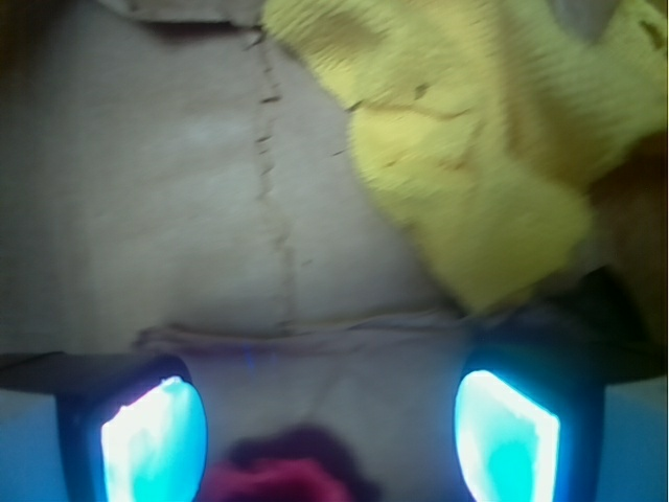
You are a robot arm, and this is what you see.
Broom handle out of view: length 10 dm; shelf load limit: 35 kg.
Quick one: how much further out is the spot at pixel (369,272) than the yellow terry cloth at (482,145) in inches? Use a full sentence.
The difference in camera distance, the spot at pixel (369,272) minus the yellow terry cloth at (482,145), is 0.9in.
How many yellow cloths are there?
There is one yellow cloth.
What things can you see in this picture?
There is a yellow cloth, creased cardboard, a reddish-pink object at the bottom edge, and two gripper fingers with glowing blue-cyan tips.
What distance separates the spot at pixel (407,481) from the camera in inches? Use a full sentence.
Along the camera's viewing axis, the spot at pixel (407,481) is 4.0in out.
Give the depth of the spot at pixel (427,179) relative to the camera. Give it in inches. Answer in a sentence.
The distance from the camera to the spot at pixel (427,179) comes out to 3.6in.
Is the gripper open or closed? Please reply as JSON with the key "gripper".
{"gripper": "open"}
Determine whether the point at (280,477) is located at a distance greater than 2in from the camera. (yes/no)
yes
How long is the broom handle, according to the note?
The broom handle is 10 dm long.
